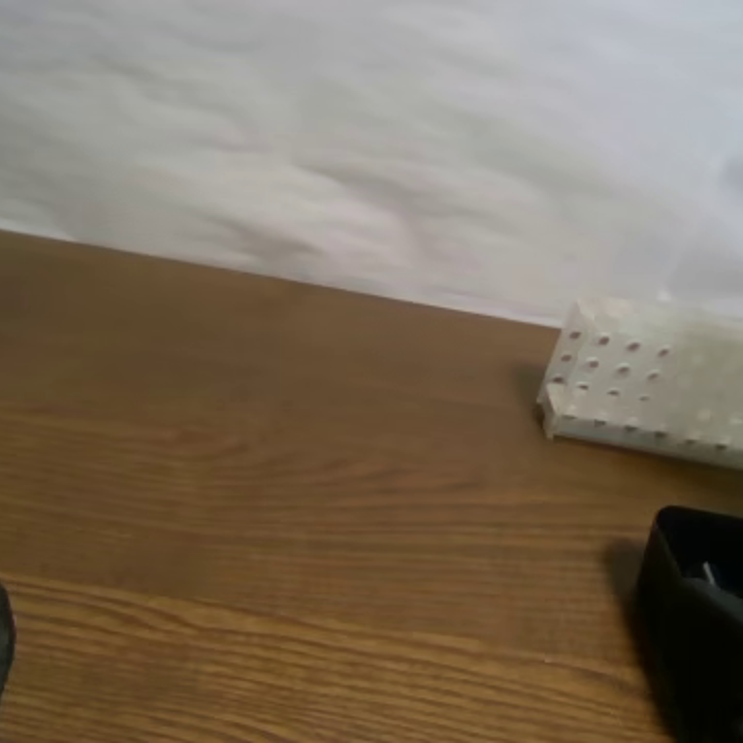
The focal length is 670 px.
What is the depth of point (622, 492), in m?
0.433
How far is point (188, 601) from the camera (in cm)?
30.7
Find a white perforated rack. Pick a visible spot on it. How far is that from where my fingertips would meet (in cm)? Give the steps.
Where the fingertips would meet: pixel (334, 620), depth ~ 9.6 cm
White perforated rack: pixel (673, 382), depth ~ 46.0 cm
Forward = object depth - fingertip depth = 46.0 - 9.6 = 36.4 cm
Right of the fingertips ~ 23.5 cm
Down from the fingertips ~ -2.9 cm
Distance = sqrt(forward**2 + right**2 + down**2) = sqrt(36.4**2 + 23.5**2 + (-2.9)**2) = 43.4 cm
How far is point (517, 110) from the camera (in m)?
0.557
